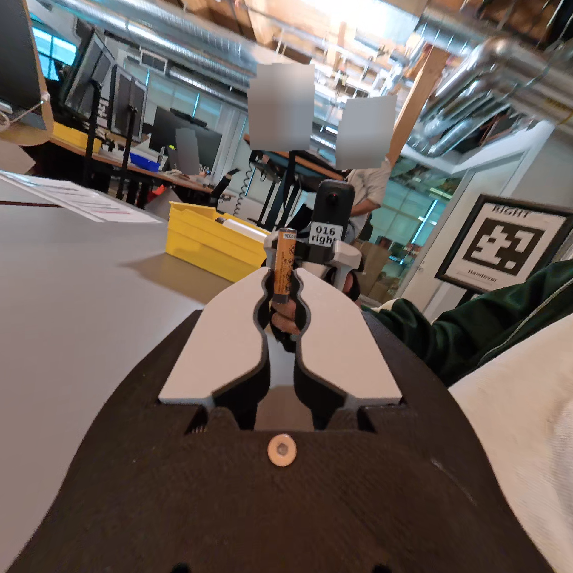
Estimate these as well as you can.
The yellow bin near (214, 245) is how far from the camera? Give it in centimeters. 47.1 cm
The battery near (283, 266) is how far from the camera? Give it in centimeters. 13.5 cm
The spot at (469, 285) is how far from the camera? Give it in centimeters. 82.2 cm
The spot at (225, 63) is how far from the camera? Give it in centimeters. 454.2 cm
